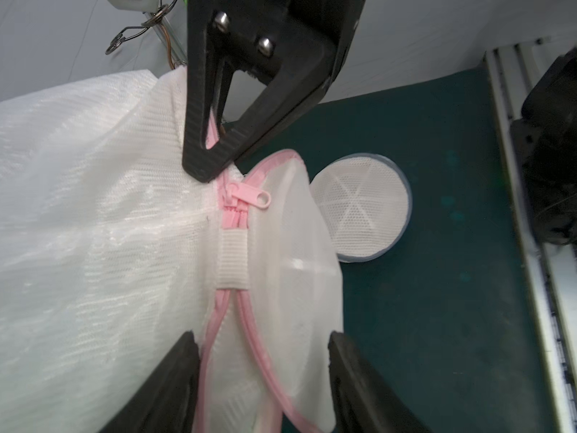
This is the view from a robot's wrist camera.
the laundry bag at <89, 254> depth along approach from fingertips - 2.0 cm
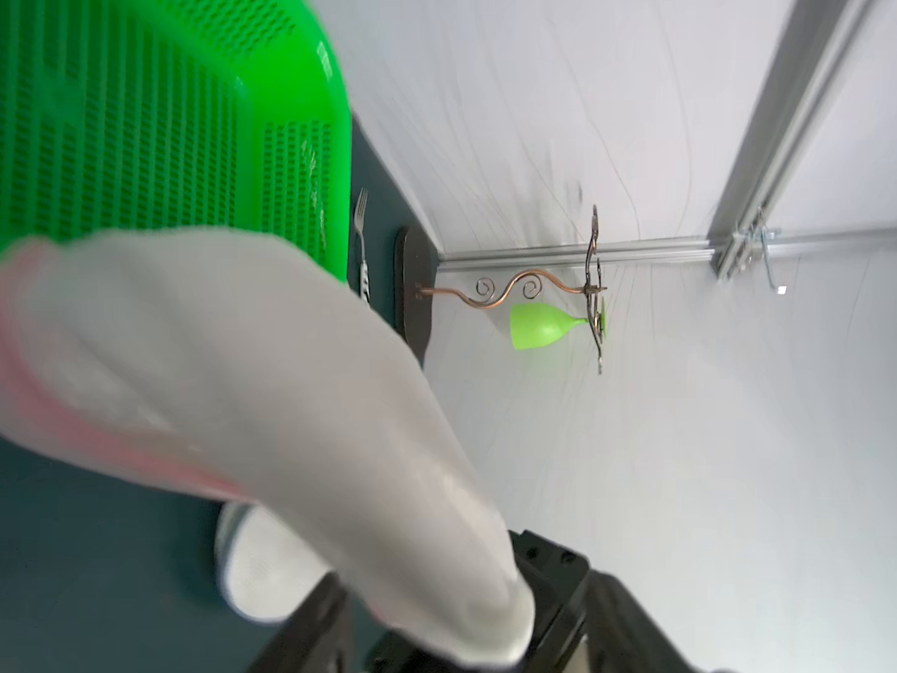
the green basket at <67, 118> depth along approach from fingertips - 24.6 cm
